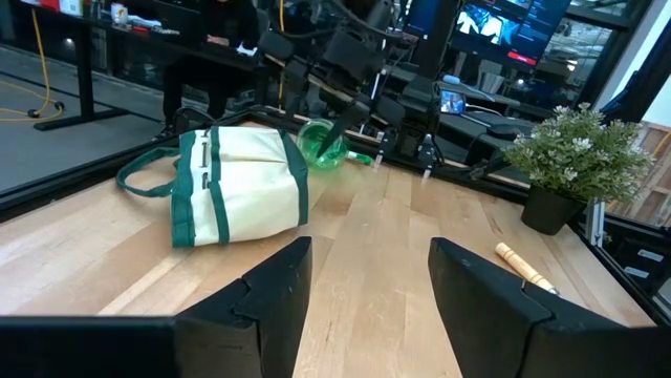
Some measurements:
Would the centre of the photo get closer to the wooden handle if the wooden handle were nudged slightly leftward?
yes
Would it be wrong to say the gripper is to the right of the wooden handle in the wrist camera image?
yes
